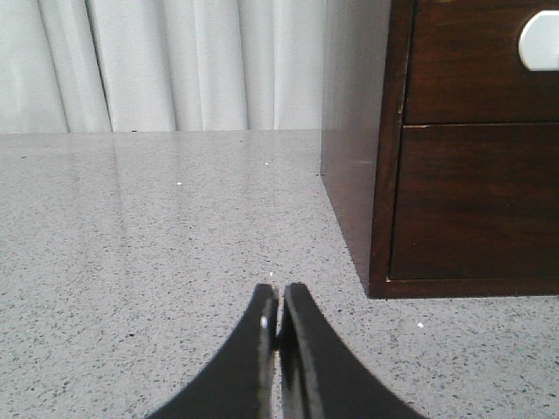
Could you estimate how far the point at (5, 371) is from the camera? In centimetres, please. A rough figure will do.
23cm
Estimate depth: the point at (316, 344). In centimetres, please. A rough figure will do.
8cm
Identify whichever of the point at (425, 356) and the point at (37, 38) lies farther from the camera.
The point at (37, 38)
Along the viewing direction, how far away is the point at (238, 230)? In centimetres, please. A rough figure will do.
38cm
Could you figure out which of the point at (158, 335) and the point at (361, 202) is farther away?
The point at (361, 202)
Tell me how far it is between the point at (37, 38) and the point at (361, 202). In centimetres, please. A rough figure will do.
63cm
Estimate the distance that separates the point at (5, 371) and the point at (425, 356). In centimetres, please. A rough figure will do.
23cm
